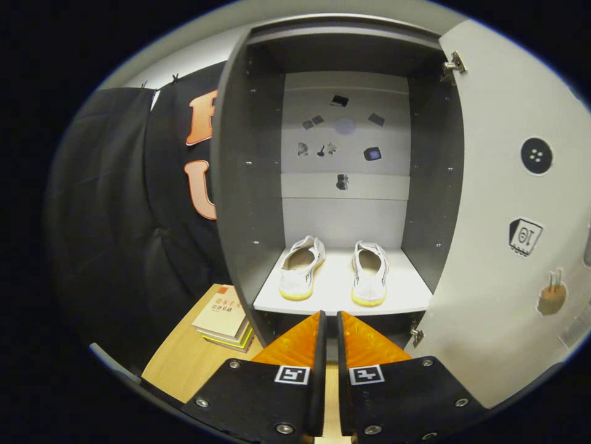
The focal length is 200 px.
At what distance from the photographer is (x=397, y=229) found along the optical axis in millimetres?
516

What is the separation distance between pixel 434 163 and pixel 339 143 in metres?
0.256

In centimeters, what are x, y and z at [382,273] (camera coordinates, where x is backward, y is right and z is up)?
(-32.5, 15.3, -10.6)

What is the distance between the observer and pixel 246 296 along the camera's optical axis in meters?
0.332

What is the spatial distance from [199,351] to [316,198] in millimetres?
676

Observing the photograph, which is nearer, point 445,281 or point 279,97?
point 445,281

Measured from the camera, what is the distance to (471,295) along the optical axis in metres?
0.161

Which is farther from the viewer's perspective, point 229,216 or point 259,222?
point 259,222

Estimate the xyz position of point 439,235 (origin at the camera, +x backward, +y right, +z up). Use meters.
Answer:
(-0.296, 0.257, -0.027)

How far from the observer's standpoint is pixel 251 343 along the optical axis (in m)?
0.524

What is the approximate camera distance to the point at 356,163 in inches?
19.45

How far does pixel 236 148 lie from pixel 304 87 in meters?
0.359

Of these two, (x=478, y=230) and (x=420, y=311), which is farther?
(x=420, y=311)

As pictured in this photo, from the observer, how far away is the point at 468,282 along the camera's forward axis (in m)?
0.174

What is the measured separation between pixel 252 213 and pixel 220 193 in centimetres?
11.4

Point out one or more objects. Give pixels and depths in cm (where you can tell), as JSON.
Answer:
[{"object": "shoe cabinet", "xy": [245, 185], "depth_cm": 33.9}, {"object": "cabinet door", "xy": [504, 246], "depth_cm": 11.7}, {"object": "wooden tabletop", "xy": [184, 364]}]

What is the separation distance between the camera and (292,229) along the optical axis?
1.901 feet

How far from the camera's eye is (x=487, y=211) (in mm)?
149
